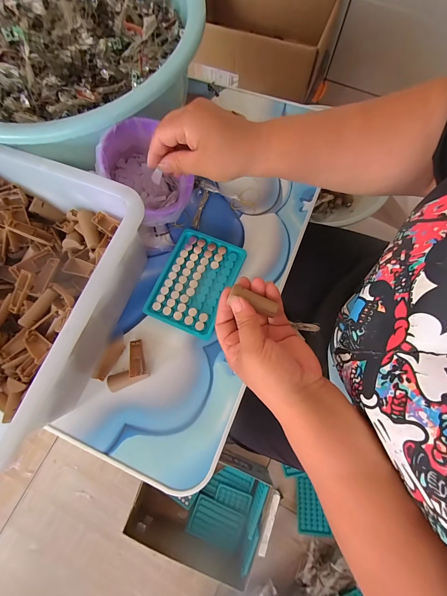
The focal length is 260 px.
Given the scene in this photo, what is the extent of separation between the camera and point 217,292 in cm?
34.7

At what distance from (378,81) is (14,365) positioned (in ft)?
4.250

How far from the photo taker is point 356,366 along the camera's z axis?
24.1 cm

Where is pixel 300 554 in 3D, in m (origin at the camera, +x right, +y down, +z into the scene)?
(0.210, 0.697, 0.708)

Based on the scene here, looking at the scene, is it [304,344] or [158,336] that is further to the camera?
[158,336]

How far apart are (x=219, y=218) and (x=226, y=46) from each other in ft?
2.174

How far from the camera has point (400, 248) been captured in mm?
233

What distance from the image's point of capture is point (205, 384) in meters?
0.323

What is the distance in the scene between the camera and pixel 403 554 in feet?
0.596

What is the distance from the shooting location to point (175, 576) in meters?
0.738

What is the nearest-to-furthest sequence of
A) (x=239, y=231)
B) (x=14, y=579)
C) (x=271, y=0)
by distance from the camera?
(x=239, y=231) → (x=14, y=579) → (x=271, y=0)

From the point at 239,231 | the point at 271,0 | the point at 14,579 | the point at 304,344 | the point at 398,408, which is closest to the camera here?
the point at 398,408

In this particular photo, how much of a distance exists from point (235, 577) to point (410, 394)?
2.502 ft

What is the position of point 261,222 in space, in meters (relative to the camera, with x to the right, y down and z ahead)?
(0.057, -0.112, 0.386)

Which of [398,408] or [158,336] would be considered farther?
[158,336]

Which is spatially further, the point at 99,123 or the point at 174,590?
the point at 174,590

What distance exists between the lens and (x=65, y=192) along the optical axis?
31.4cm

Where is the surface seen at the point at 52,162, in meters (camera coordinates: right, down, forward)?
(-0.188, -0.148, 0.286)

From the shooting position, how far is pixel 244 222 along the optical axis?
38.5 centimetres

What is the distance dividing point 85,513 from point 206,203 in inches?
36.87

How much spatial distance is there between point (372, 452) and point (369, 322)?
0.108 meters

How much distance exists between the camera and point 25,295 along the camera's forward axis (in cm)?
30.6

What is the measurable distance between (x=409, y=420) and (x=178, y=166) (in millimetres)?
311
